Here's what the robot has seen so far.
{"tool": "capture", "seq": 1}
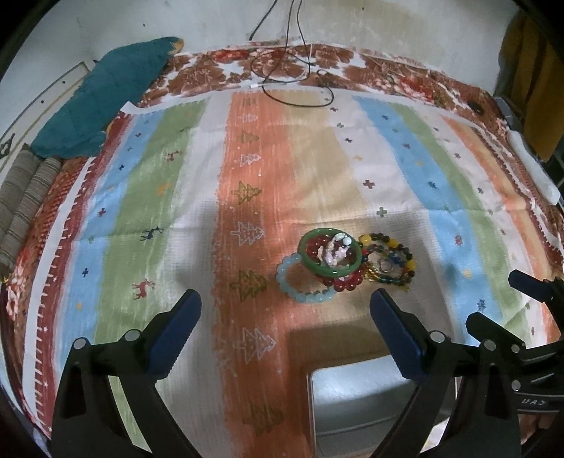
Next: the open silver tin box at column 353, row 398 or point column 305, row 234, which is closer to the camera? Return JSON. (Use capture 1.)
{"estimate": "open silver tin box at column 353, row 398"}

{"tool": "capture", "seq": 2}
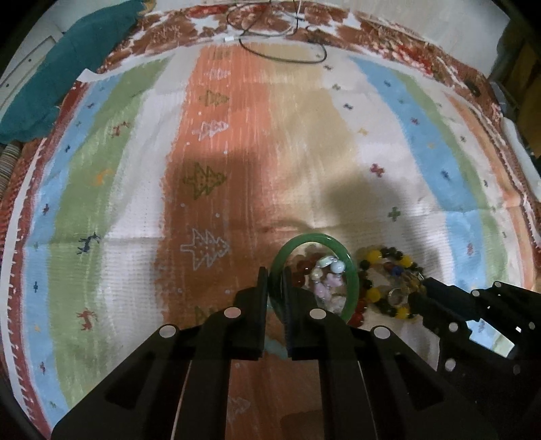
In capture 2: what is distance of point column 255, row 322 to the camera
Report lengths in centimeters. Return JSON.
{"estimate_cm": 7.4}

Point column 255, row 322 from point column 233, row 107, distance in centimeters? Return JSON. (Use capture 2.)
{"estimate_cm": 24.3}

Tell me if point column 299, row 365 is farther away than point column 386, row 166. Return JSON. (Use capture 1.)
{"estimate": false}

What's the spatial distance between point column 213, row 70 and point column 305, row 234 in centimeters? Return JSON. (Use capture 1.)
{"estimate_cm": 63.9}

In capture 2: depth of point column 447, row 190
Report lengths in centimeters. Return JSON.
{"estimate_cm": 21.7}

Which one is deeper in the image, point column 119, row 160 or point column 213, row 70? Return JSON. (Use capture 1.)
{"estimate": "point column 213, row 70"}

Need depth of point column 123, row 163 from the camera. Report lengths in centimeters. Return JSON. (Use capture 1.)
{"estimate_cm": 33.6}

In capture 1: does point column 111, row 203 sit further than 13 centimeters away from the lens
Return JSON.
{"estimate": true}

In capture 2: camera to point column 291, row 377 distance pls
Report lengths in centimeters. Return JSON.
{"estimate_cm": 13.4}

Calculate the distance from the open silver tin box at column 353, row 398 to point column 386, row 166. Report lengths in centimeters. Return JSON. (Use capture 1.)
{"estimate_cm": 35.5}

